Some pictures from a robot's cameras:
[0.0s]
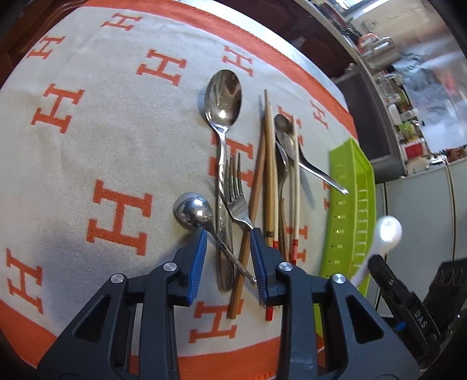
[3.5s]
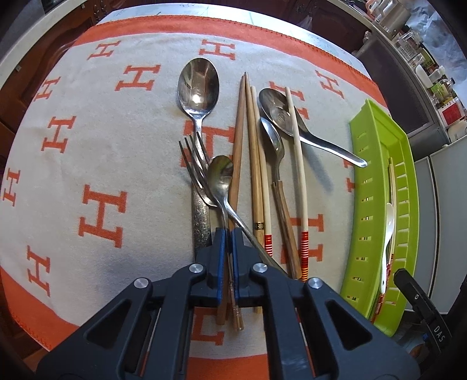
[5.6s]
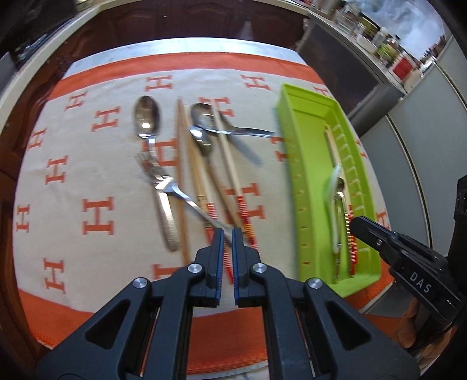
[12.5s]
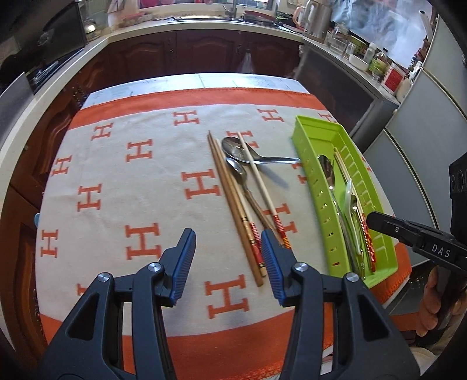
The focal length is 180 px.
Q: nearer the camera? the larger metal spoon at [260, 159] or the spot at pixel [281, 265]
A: the spot at pixel [281, 265]
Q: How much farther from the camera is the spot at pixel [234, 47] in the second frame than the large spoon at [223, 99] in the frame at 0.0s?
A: 42 millimetres
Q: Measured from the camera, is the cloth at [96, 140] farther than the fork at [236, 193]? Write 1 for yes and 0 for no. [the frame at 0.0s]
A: 0
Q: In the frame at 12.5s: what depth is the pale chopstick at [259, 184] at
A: ~250 millimetres
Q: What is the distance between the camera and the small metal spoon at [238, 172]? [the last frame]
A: ~250 millimetres
